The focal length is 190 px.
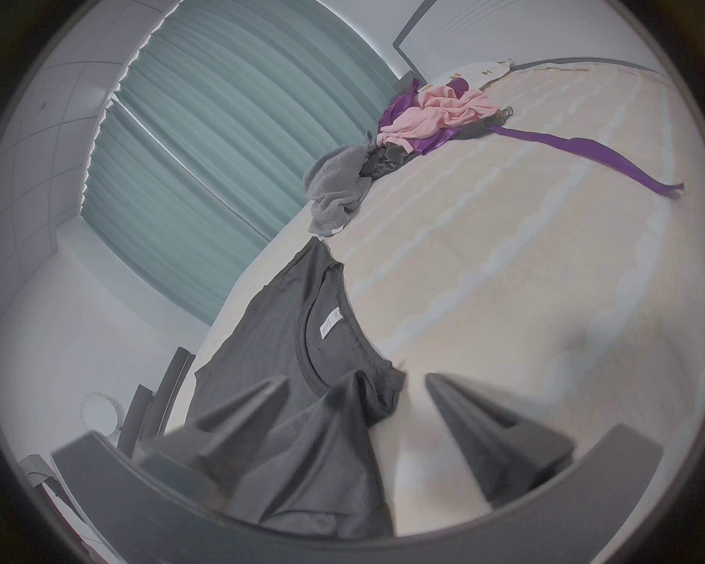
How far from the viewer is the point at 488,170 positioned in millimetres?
160

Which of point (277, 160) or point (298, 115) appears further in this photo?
point (277, 160)

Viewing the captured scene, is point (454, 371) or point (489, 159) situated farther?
point (489, 159)

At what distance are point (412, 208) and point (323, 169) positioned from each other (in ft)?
0.81

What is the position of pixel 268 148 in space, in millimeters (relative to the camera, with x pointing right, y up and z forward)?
(-653, 1039, 1224)

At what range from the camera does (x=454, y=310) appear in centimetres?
11.0

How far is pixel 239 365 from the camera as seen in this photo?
0.28 m

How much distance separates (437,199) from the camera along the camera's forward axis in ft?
0.64

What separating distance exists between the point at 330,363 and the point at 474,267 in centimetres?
13.4

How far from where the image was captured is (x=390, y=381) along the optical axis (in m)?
0.11

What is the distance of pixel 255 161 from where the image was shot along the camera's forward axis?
1.26m

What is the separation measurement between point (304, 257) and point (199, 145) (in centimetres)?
174.5

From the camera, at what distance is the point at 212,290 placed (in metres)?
1.96

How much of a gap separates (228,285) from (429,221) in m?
2.30

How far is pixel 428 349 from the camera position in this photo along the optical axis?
0.11m

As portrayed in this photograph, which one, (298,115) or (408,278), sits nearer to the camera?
(408,278)

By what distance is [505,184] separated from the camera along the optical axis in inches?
5.26

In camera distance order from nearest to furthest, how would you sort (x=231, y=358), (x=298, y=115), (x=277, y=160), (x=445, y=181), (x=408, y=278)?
1. (x=408, y=278)
2. (x=445, y=181)
3. (x=231, y=358)
4. (x=298, y=115)
5. (x=277, y=160)

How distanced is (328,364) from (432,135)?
428 mm

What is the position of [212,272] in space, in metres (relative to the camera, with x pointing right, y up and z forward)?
(-1.544, 0.106, 1.817)

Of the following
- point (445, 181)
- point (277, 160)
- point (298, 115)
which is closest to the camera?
point (445, 181)

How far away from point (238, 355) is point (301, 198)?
1451 millimetres

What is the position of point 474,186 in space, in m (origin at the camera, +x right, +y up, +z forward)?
(0.126, 0.099, 0.163)
